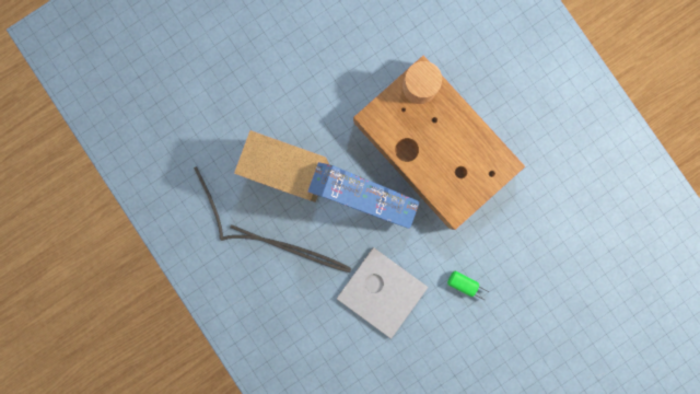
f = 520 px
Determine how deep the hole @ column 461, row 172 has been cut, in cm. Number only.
2.5
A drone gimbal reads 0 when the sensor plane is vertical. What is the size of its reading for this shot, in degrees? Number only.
88
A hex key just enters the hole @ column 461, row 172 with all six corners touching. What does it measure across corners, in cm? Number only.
1.8
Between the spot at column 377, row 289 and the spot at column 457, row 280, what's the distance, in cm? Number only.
11.3
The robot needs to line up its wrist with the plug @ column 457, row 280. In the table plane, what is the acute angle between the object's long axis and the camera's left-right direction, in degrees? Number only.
27
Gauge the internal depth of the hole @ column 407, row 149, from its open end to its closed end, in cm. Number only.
2.7
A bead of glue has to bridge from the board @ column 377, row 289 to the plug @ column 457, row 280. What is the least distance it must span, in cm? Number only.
2.8
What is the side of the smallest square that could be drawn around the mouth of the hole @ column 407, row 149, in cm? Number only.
3.3
